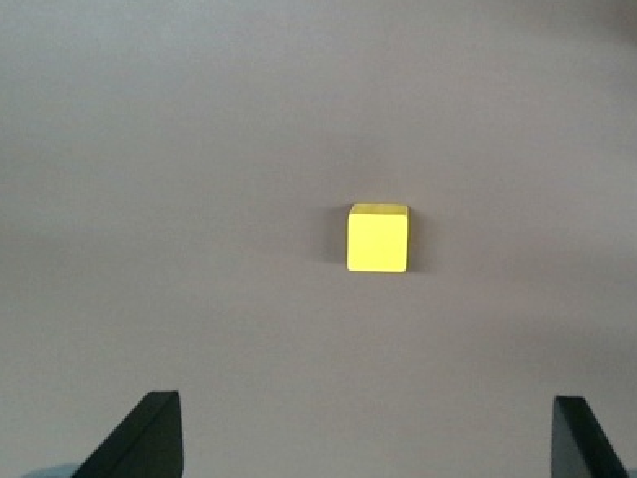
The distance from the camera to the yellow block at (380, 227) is 518mm.
